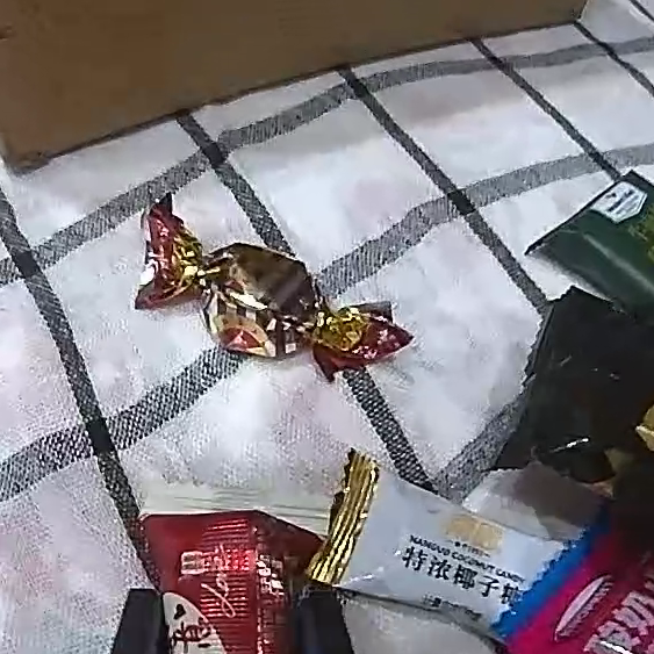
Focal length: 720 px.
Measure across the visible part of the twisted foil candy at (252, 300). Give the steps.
Actual size ≈ 5.7 cm
Edges: (146, 249), (377, 360)
Size in pixels = √((377 − 146)² + (360 − 249)²) = 256 px
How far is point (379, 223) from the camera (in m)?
0.174
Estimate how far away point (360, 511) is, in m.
0.130
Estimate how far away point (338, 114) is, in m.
0.194
